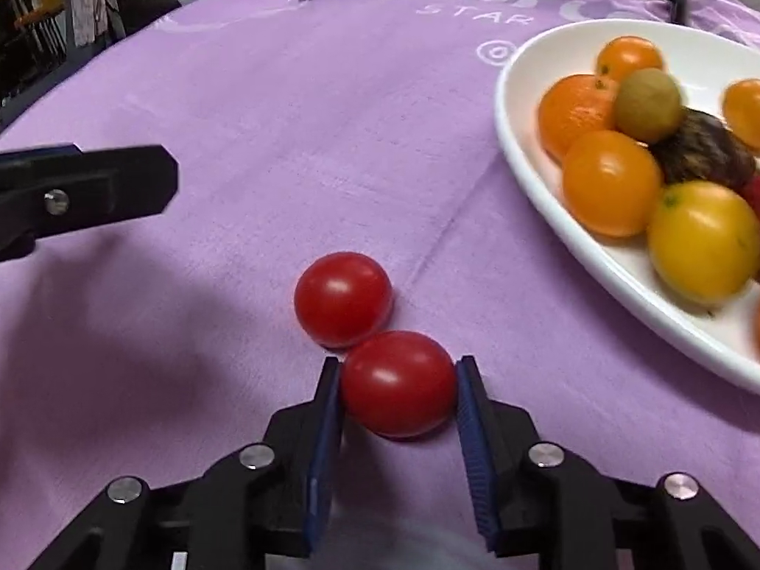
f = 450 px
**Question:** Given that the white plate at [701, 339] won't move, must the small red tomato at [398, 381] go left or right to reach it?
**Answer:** right

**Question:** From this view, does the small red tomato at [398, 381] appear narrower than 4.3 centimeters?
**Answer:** yep

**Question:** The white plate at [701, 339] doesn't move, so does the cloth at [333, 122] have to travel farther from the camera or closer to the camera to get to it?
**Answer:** closer

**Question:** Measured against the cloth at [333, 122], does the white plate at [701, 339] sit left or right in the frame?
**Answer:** right

